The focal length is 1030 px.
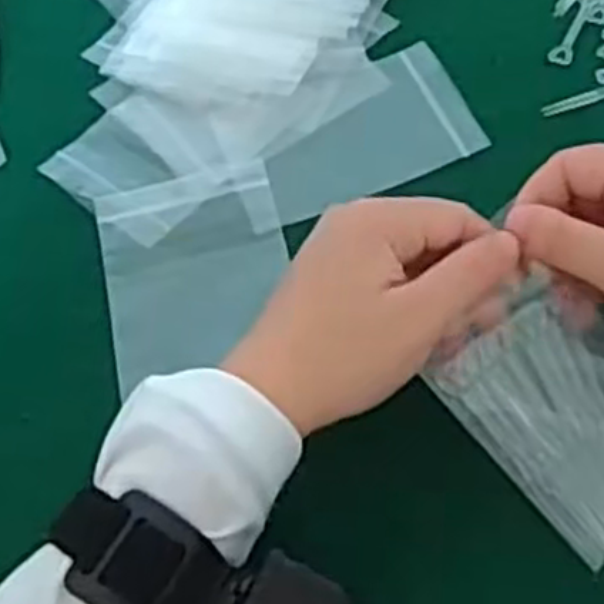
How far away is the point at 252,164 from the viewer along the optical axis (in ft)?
1.65

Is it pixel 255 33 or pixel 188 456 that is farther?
pixel 255 33

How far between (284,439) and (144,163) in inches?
7.74

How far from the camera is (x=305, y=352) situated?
0.37 meters

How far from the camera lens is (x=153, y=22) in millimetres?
541

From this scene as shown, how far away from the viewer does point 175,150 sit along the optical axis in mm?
511

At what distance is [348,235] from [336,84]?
16.4 cm

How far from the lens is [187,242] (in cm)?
48.5

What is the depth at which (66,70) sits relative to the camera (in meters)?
0.55

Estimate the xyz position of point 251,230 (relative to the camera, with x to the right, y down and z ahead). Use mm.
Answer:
(-23, -34, 484)

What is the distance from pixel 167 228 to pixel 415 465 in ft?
0.53

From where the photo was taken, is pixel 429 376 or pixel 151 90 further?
pixel 151 90

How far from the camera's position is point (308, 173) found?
19.58 inches

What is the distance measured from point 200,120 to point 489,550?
24.5cm

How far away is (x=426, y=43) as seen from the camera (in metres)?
0.53

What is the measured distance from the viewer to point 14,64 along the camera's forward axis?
559 mm

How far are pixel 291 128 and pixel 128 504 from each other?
0.738 feet

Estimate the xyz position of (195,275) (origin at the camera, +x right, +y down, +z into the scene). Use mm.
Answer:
(-48, -13, 477)

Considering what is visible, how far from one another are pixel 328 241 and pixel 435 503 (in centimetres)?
11.4

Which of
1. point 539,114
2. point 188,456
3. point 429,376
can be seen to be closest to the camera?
point 188,456

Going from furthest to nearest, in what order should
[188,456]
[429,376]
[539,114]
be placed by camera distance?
[539,114], [429,376], [188,456]

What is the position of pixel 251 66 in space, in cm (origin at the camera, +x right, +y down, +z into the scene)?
(-2.6, -11.9, 51.8)

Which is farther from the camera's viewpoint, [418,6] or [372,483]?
[418,6]
